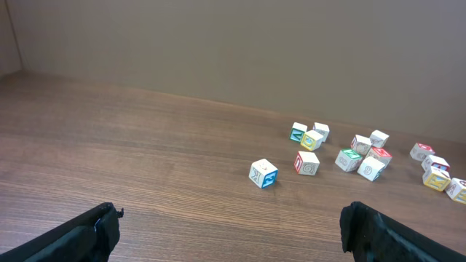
From the viewpoint of someone looking out from the camera, is the football-marked cube at pixel (306, 162) on their left or right?
right
If a pan meant to centre the football-marked cube at pixel (306, 162) went the wrong way, which edge of the view would the football-marked cube at pixel (306, 162) drift toward, left or right?
right
